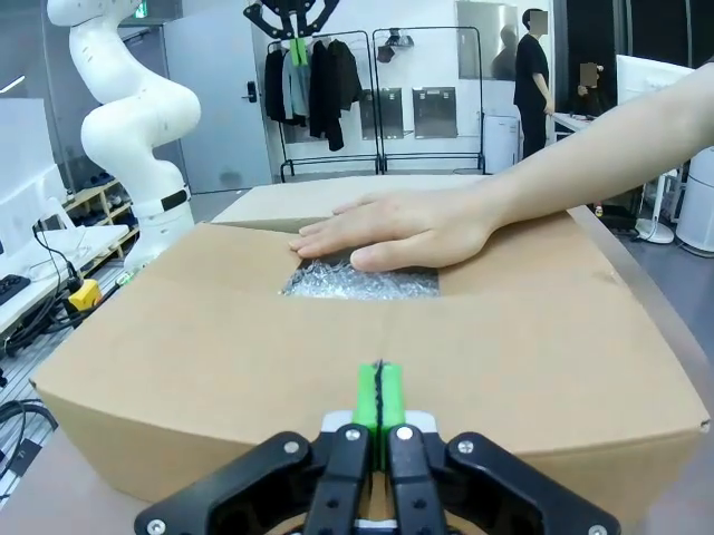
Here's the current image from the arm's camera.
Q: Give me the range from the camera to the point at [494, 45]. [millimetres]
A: It's about 3155 millimetres away.
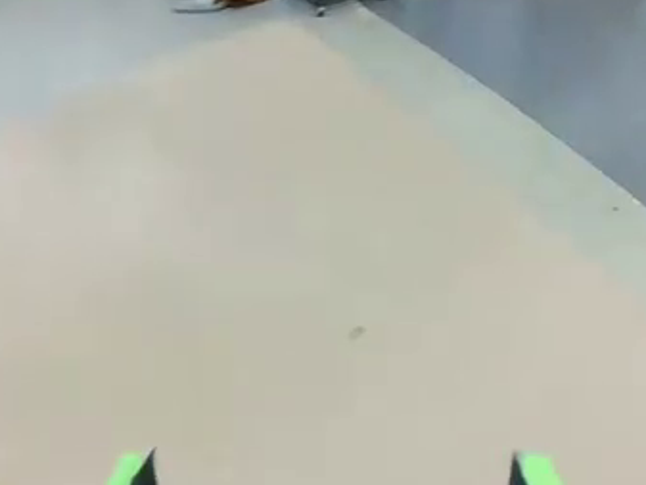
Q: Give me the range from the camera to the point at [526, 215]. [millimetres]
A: It's about 685 millimetres away.
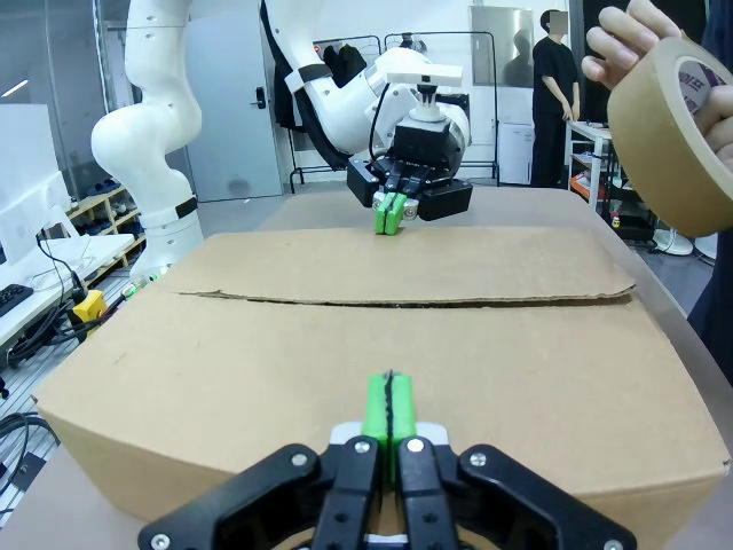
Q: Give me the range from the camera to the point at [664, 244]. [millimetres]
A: It's about 2229 millimetres away.
